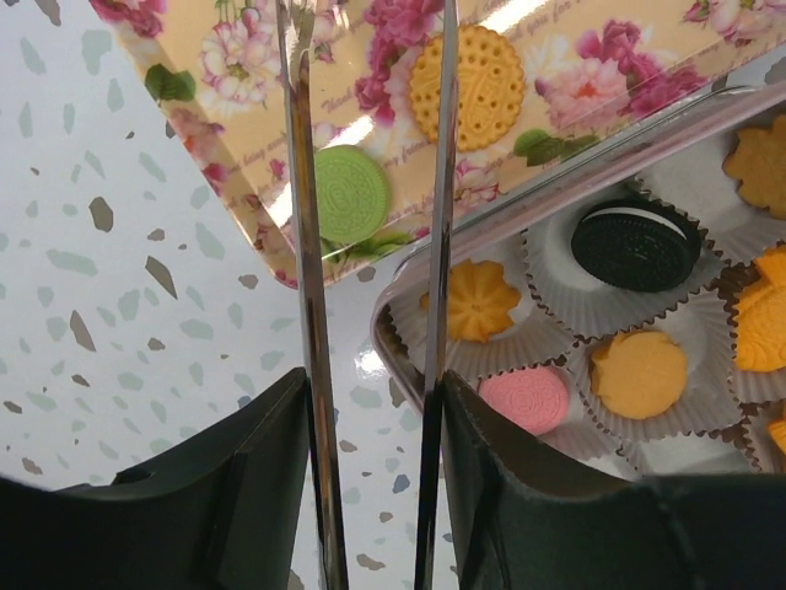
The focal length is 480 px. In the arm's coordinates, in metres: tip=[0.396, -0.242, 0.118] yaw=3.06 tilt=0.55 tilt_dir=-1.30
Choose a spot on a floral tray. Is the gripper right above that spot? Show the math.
Floral tray: pixel (607, 62)
Where the gripper would land: (417, 295)
Error right in the picture ≈ 0.074 m
Error up in the picture ≈ 0.101 m
Picture right, in the arm's axes = (cos(yaw), sin(yaw)) = (cos(3.06), sin(3.06)) = (-0.997, 0.082)
Picture up, in the arm's axes = (-sin(yaw), cos(yaw)) = (-0.082, -0.997)
Move = error right * picture right + error up * picture up = 0.074 * (-0.997, 0.082) + 0.101 * (-0.082, -0.997) = (-0.082, -0.095) m
New position = tip + move = (0.396, -0.242) + (-0.082, -0.095) = (0.314, -0.337) m
Distance to move = sqrt((-0.082)^2 + (-0.095)^2) = 0.125 m
Lined up (within 0.02 m)? 0.125 >= 0.02, so no
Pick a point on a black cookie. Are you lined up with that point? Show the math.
Black cookie: pixel (634, 245)
Where the gripper would land: (417, 295)
Error right in the picture ≈ 0.088 m
Error up in the picture ≈ 0.033 m
Picture right, in the arm's axes = (cos(yaw), sin(yaw)) = (cos(3.06), sin(3.06)) = (-0.997, 0.082)
Picture up, in the arm's axes = (-sin(yaw), cos(yaw)) = (-0.082, -0.997)
Move = error right * picture right + error up * picture up = 0.088 * (-0.997, 0.082) + 0.033 * (-0.082, -0.997) = (-0.090, -0.026) m
New position = tip + move = (0.396, -0.242) + (-0.090, -0.026) = (0.306, -0.268) m
Distance to move = sqrt((-0.090)^2 + (-0.026)^2) = 0.094 m
Lined up (within 0.02 m)? 0.094 >= 0.02, so no
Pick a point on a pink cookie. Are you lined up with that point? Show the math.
Pink cookie: pixel (531, 396)
Where the gripper would land: (417, 295)
Error right in the picture ≈ 0.058 m
Error up in the picture ≈ -0.049 m
Picture right, in the arm's axes = (cos(yaw), sin(yaw)) = (cos(3.06), sin(3.06)) = (-0.997, 0.082)
Picture up, in the arm's axes = (-sin(yaw), cos(yaw)) = (-0.082, -0.997)
Move = error right * picture right + error up * picture up = 0.058 * (-0.997, 0.082) + (-0.049) * (-0.082, -0.997) = (-0.054, 0.054) m
New position = tip + move = (0.396, -0.242) + (-0.054, 0.054) = (0.342, -0.188) m
Distance to move = sqrt((-0.054)^2 + 0.054^2) = 0.076 m
Lined up (within 0.02 m)? 0.076 >= 0.02, so no
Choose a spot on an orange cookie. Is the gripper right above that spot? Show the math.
Orange cookie: pixel (489, 62)
Where the gripper would land: (417, 295)
Error right in the picture ≈ 0.027 m
Error up in the picture ≈ 0.100 m
Picture right, in the arm's axes = (cos(yaw), sin(yaw)) = (cos(3.06), sin(3.06)) = (-0.997, 0.082)
Picture up, in the arm's axes = (-sin(yaw), cos(yaw)) = (-0.082, -0.997)
Move = error right * picture right + error up * picture up = 0.027 * (-0.997, 0.082) + 0.100 * (-0.082, -0.997) = (-0.035, -0.097) m
New position = tip + move = (0.396, -0.242) + (-0.035, -0.097) = (0.361, -0.339) m
Distance to move = sqrt((-0.035)^2 + (-0.097)^2) = 0.103 m
Lined up (within 0.02 m)? 0.103 >= 0.02, so no
